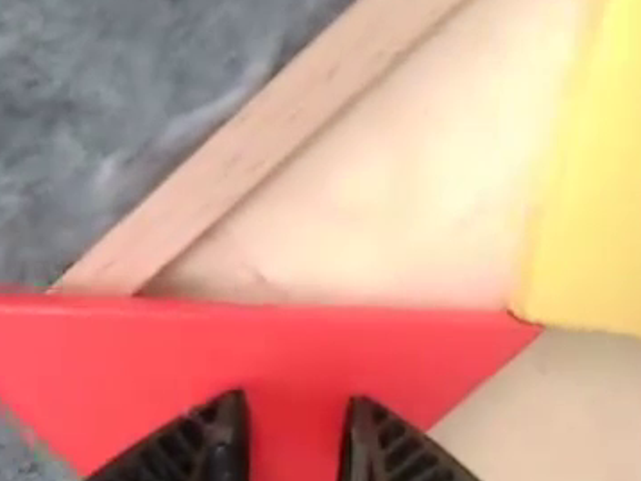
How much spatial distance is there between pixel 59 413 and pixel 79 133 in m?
0.044

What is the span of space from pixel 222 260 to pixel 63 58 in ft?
0.131

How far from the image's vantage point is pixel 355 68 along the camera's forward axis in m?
0.125

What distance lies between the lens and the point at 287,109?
0.416 feet

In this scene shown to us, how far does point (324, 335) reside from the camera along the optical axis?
4.88 inches

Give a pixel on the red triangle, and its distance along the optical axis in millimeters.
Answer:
(169, 345), 122 millimeters

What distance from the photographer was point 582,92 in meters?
0.126

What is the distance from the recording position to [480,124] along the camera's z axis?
13.0 centimetres

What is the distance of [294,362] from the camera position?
125 millimetres

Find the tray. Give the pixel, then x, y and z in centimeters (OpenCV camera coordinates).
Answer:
[328, 59], at (0.1, -2.7, 12.5)

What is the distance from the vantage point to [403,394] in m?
0.129

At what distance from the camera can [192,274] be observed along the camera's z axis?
0.133m

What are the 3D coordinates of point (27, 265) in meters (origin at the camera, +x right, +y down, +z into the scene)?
(-0.048, 0.004, 0.133)

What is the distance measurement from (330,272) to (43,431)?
0.172ft

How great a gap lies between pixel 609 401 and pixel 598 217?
3.6 centimetres

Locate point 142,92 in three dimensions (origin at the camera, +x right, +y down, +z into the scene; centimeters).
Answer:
(-2.8, -2.3, 12.7)
